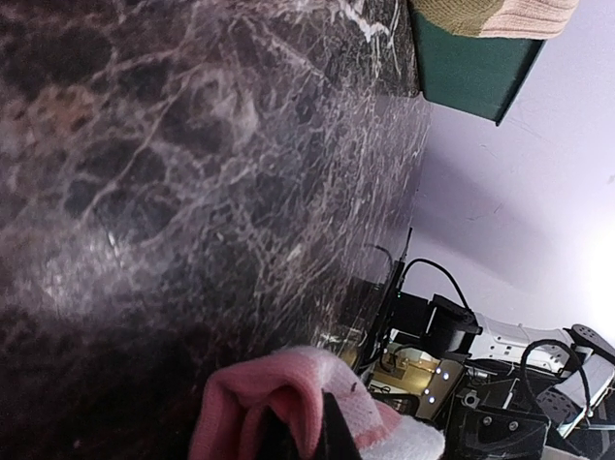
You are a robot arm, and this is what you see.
**What's the extra depth of the spot at pixel 299,427 beyond the spot at pixel 110,320?**
around 2.4cm

**Range to the spot at pixel 311,317?**
around 14.3cm

**What depth does the camera see the spot at pixel 439,119 at?**
around 56.2cm

**camera to the spot at pixel 305,227 distance pls**
around 10.6cm

**From the spot at pixel 453,46, how far is the spot at pixel 110,320?**
around 23.9cm

